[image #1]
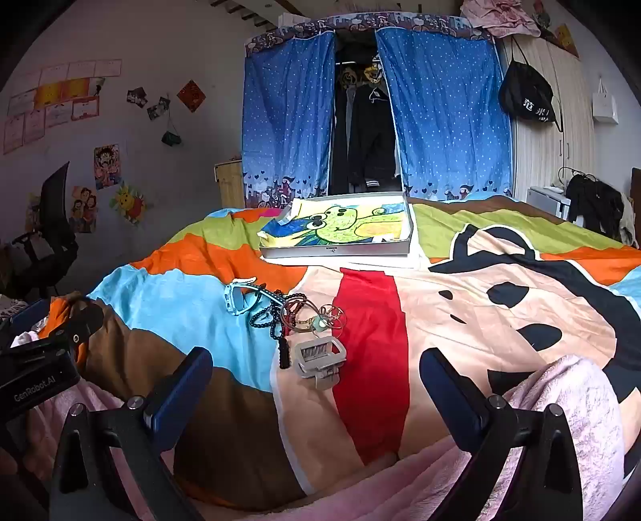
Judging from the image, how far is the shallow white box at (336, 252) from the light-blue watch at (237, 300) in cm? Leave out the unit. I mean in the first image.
23.0
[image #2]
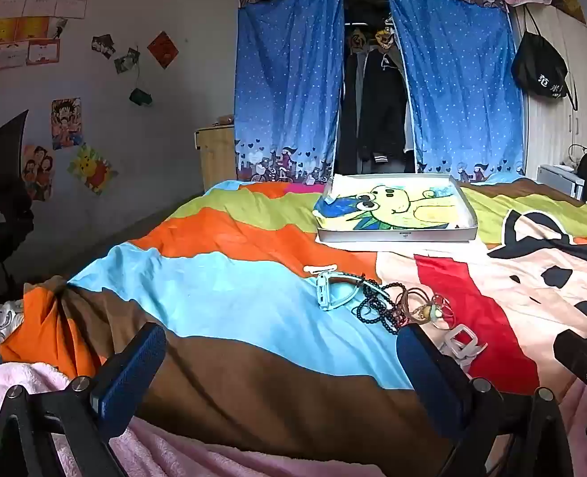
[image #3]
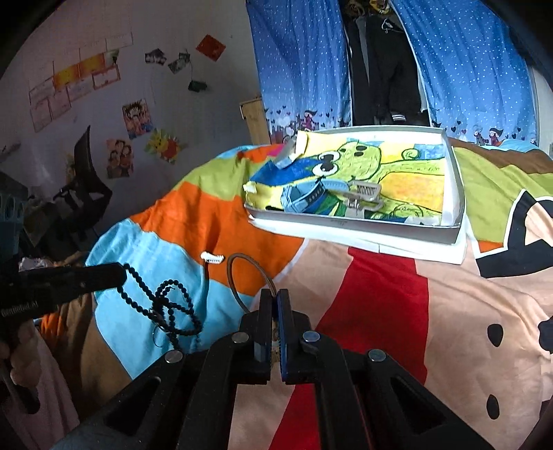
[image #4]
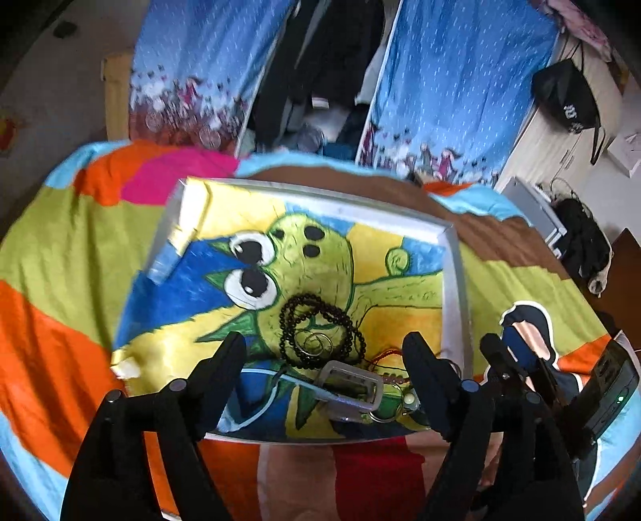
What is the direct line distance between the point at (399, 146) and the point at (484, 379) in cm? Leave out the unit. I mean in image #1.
123.9
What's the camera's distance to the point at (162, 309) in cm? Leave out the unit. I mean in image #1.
38.1
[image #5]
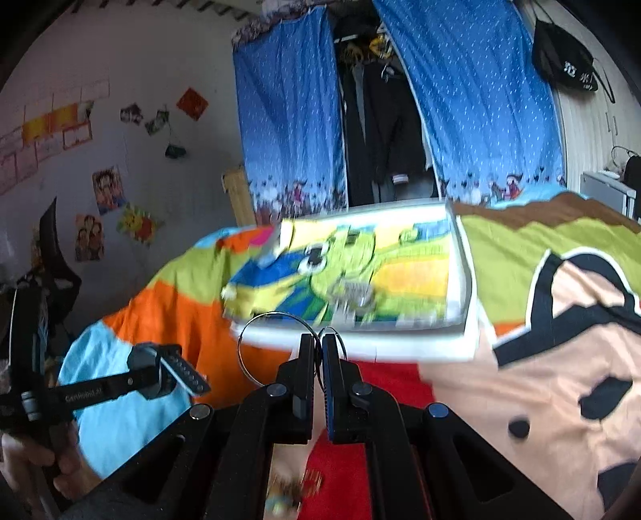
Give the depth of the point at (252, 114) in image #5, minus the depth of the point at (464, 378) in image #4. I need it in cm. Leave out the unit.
88.7
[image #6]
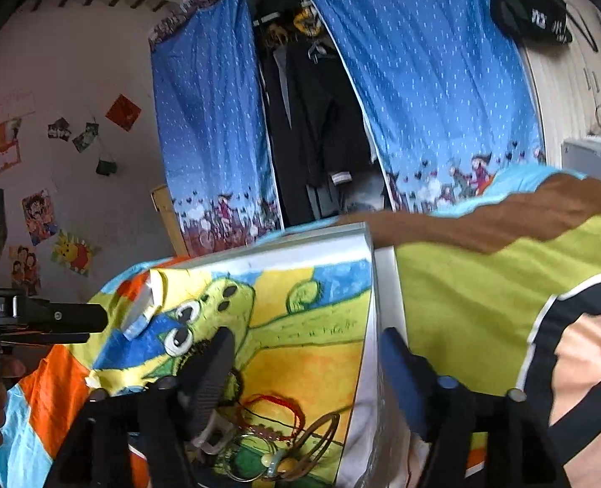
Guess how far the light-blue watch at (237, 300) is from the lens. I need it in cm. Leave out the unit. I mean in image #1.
42.6
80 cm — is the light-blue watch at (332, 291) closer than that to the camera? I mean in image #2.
Yes.
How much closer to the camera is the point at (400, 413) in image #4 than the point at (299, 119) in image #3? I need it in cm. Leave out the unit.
92.2
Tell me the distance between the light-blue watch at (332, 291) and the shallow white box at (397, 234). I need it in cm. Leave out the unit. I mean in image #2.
19.7
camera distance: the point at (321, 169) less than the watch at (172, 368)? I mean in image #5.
No.
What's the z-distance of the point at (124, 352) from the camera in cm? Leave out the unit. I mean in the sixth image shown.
28.9
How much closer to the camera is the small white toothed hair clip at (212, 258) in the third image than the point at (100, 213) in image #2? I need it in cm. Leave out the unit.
140.3
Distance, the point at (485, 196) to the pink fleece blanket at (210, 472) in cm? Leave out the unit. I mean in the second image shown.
81.2
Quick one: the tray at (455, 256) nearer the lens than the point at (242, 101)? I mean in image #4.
Yes.
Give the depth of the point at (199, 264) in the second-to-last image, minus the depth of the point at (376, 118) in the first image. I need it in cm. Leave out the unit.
-55.6
